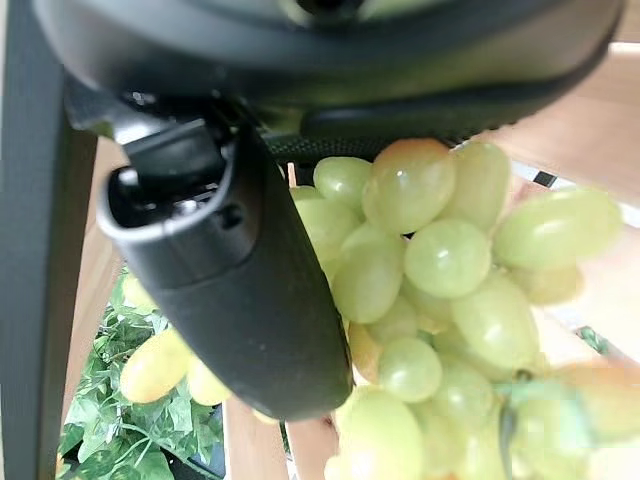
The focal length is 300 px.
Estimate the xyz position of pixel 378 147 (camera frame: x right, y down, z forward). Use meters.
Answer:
(0.019, -0.033, 0.095)

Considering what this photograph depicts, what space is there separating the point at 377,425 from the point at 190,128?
9.2cm

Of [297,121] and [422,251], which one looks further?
[422,251]

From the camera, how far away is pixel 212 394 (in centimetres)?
11.7

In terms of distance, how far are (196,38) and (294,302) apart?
5.1 cm

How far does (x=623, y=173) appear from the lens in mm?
149

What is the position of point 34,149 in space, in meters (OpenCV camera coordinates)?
(-0.072, -0.026, 0.075)

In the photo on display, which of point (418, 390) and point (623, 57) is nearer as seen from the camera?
point (418, 390)

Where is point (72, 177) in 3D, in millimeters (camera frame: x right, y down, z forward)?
(-69, -21, 84)

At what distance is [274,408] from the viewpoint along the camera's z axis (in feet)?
0.286

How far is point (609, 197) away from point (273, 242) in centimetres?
10.4

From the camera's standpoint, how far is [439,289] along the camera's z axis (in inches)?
3.52

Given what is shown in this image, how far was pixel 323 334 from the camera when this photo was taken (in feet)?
0.261

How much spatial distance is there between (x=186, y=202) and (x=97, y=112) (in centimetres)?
2.2

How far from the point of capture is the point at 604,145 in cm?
15.0

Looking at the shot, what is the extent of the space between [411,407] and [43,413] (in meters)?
0.147

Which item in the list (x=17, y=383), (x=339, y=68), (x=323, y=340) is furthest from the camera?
(x=17, y=383)

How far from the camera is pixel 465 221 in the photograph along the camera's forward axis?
0.296ft

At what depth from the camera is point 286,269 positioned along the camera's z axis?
6.4 cm

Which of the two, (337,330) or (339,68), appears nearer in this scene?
(339,68)

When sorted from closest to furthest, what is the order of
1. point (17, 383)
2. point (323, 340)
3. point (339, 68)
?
point (339, 68) → point (323, 340) → point (17, 383)

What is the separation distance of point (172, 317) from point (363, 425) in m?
0.066

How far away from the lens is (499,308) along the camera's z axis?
9.4 centimetres
